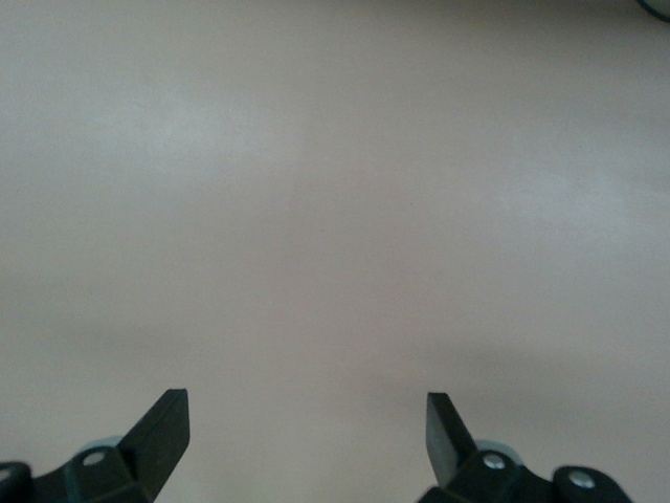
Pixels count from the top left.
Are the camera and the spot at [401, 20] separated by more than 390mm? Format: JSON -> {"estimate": true}
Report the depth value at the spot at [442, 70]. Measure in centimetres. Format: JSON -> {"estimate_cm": 54.4}
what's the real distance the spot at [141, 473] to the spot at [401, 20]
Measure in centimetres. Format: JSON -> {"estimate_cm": 58.4}
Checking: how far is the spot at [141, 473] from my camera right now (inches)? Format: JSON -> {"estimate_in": 4.6}
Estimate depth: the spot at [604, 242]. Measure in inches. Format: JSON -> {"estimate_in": 22.0}
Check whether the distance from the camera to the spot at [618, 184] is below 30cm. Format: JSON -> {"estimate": false}
